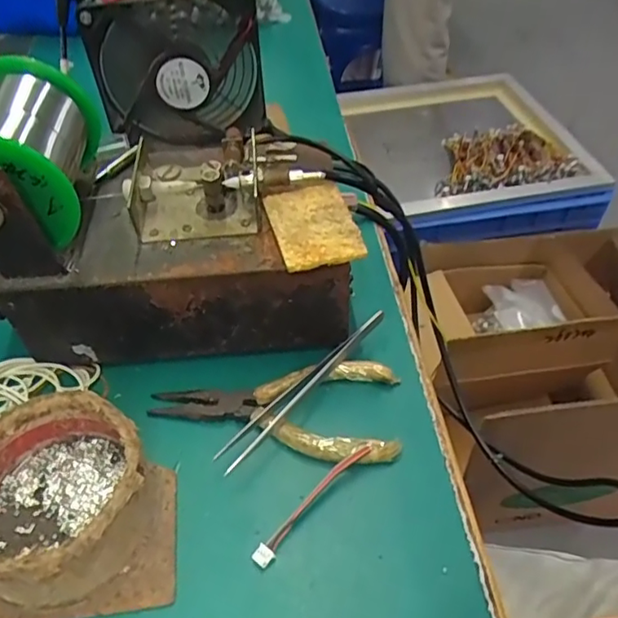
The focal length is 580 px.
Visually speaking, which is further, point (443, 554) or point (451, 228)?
point (451, 228)

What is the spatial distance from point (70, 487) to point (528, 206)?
93.3 cm

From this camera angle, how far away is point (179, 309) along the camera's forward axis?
0.30 metres

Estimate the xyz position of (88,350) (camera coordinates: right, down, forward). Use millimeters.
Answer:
(-123, 23, 322)

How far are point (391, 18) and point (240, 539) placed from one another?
1188 millimetres

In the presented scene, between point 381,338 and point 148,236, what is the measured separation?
14.3 cm

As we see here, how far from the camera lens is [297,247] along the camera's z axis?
0.946 feet

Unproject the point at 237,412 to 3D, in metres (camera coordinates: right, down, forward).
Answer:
(-0.038, 0.055, 0.307)

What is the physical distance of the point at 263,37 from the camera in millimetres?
665

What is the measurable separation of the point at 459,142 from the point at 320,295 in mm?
914

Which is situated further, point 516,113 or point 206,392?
point 516,113

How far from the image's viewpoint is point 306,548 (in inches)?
10.45

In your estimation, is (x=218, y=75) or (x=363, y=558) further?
(x=218, y=75)

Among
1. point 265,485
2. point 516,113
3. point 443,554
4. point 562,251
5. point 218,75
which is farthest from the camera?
point 516,113

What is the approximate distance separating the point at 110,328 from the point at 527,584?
1.226 feet

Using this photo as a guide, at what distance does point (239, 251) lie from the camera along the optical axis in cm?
29.7

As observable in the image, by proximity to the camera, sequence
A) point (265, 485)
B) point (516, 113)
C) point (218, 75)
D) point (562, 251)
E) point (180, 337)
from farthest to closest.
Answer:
point (516, 113)
point (562, 251)
point (218, 75)
point (180, 337)
point (265, 485)

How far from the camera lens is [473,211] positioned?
3.234ft

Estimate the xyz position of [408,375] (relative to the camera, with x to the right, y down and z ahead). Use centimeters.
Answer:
(5.6, 3.8, 32.8)

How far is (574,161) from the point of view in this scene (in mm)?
1088

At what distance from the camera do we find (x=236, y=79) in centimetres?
45.4

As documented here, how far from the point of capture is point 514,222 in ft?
3.37

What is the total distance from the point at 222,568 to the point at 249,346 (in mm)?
119
